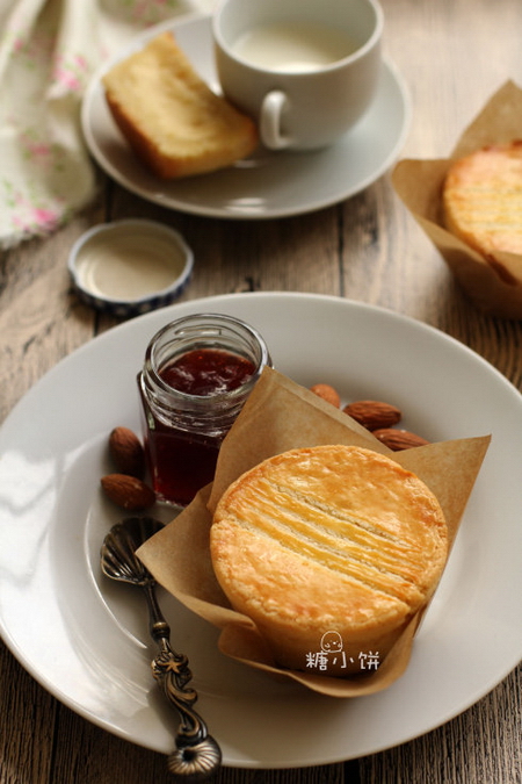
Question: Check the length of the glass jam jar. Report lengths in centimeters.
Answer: 6 cm

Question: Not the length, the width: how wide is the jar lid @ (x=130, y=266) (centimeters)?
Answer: 5 cm

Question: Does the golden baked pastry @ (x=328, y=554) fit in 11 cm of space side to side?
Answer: Yes

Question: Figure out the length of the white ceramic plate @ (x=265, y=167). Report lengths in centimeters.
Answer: 13 cm

